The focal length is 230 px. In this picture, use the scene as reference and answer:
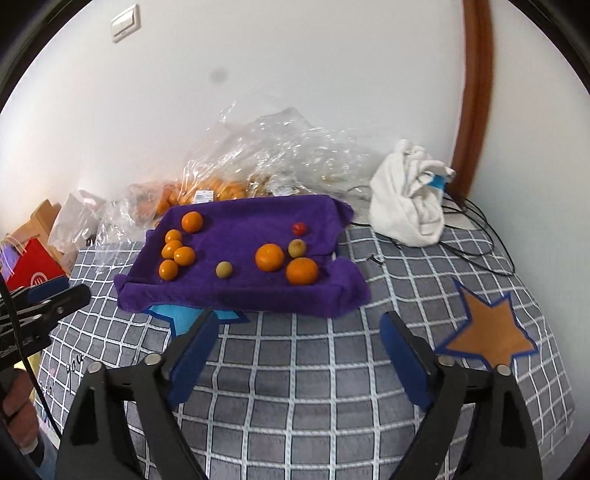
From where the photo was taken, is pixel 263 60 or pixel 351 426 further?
pixel 263 60

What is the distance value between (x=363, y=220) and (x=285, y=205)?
14.3 centimetres

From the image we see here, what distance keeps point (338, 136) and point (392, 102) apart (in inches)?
6.47

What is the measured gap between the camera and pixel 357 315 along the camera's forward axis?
0.264m

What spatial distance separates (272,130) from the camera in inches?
17.16

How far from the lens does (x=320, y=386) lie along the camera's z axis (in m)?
0.205

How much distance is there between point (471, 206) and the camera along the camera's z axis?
448 mm

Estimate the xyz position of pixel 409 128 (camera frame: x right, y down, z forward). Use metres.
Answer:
(0.262, -0.294, 0.440)

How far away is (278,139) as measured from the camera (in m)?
0.442

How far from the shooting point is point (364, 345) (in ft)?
0.764

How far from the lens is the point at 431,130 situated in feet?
1.427

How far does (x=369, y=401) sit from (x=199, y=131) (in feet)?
1.925

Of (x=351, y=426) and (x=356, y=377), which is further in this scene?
(x=356, y=377)

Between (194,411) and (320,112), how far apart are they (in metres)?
0.560

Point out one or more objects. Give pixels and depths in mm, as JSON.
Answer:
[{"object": "purple towel", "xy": [240, 295], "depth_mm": 264}, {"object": "white cloth", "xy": [409, 206], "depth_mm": 308}, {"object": "small red fruit", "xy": [298, 228], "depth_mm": 361}]

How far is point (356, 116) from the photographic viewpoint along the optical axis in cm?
43.1

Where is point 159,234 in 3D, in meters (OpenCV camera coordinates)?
(-0.265, -0.032, 0.368)

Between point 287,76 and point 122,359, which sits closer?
point 122,359
